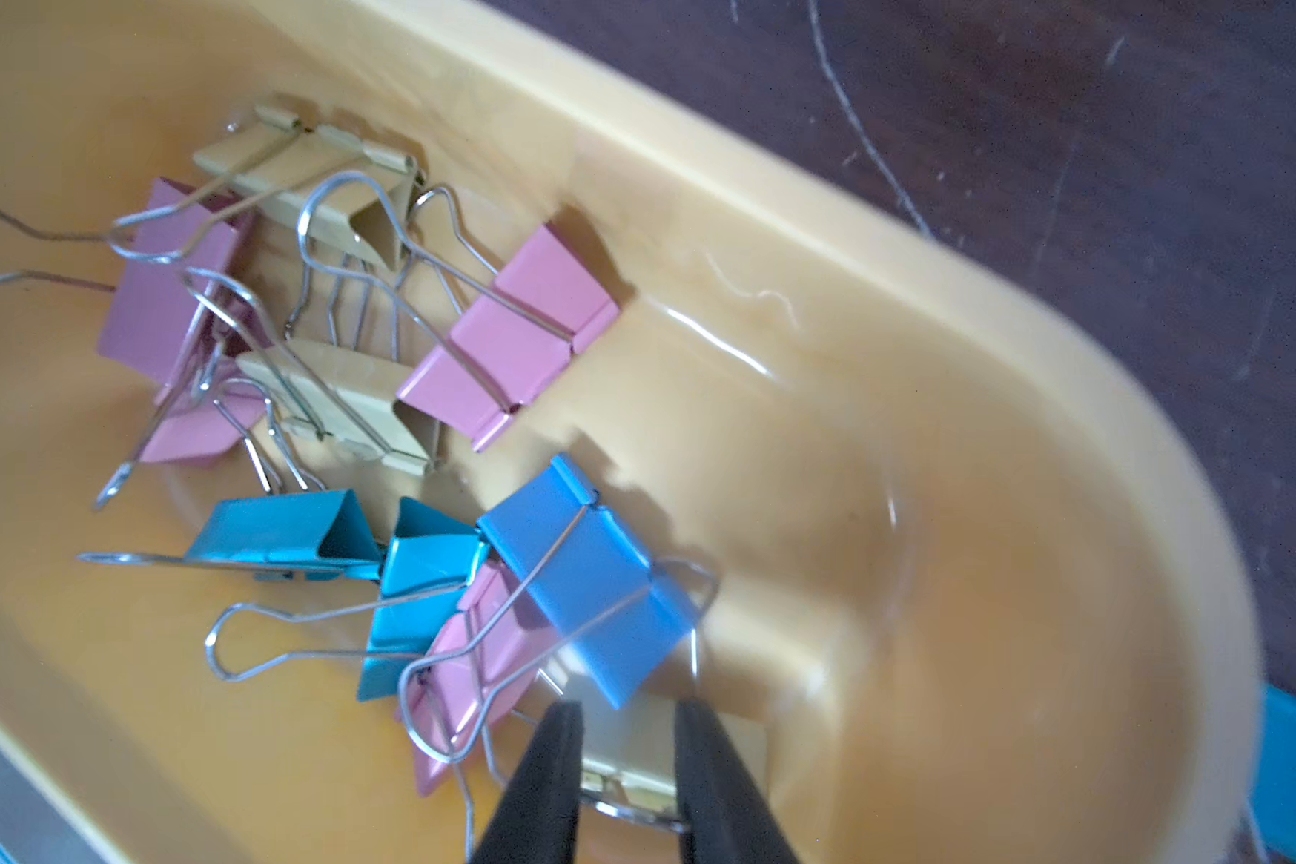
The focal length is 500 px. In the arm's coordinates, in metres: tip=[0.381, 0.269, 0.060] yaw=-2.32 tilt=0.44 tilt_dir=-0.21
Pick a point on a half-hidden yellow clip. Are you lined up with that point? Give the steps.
Half-hidden yellow clip: at (631, 751)
Going straight down, the gripper lands at: (634, 670)
Error right in the image ~ 0.001 m
Error up in the image ~ -0.017 m
Image right, in the arm's axes = (cos(yaw), sin(yaw)) = (cos(-2.32), sin(-2.32)) = (-0.681, -0.732)
Image up, in the arm's axes = (-sin(yaw), cos(yaw)) = (0.732, -0.681)
Move = error right * image right + error up * image up = 0.001 * (-0.681, -0.732) + (-0.017) * (0.732, -0.681) = (-0.013, 0.011) m
Goal = tip + move = (0.381, 0.269) + (-0.013, 0.011) = (0.368, 0.280) m
Length of the move = sqrt((-0.013)**2 + 0.011**2) = 0.017 m
Lined up (within 0.02 m)? 0.017 < 0.02, so yes
